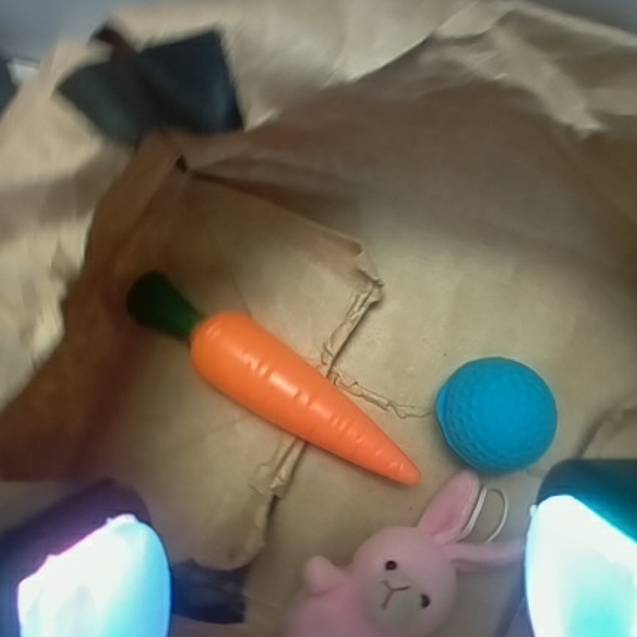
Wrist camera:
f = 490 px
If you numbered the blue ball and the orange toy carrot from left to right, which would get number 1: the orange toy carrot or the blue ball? The orange toy carrot.
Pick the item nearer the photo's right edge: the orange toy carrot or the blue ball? The blue ball.
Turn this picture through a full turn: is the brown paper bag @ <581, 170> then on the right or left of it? Right.
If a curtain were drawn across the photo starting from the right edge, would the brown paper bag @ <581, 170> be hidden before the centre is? Yes.
